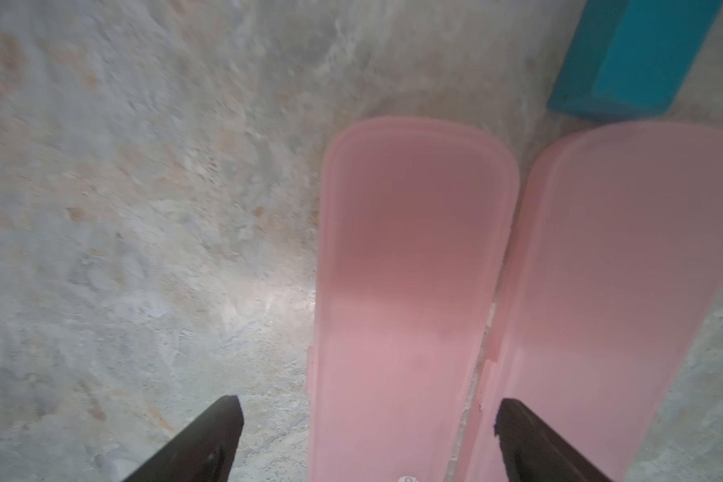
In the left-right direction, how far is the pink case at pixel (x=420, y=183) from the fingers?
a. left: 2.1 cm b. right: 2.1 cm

b. right: 2.1 cm

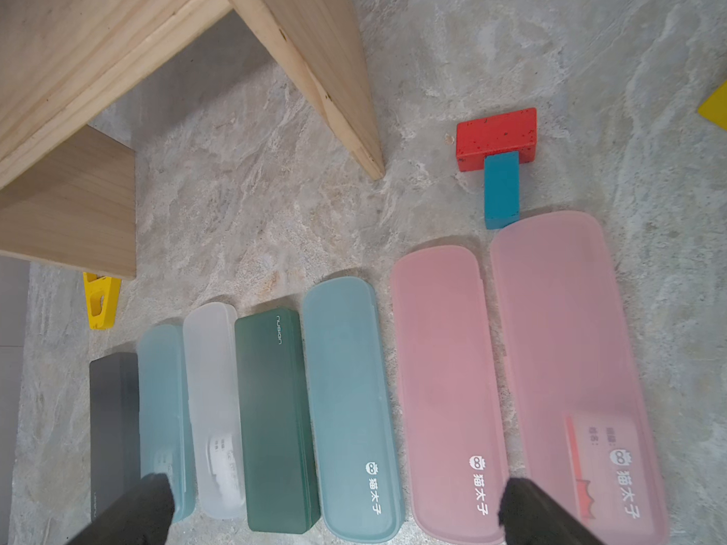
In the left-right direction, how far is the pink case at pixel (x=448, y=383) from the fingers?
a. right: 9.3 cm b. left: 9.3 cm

a. right: 9.3 cm

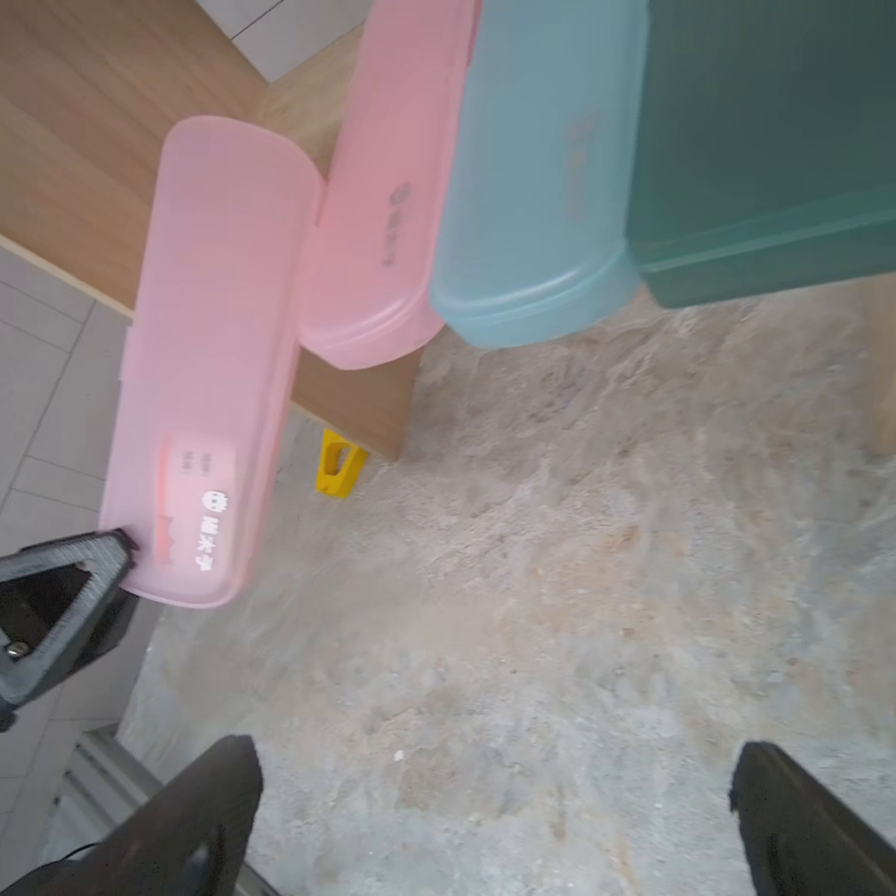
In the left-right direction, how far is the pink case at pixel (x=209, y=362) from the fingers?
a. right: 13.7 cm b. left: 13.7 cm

b. left: 13.7 cm

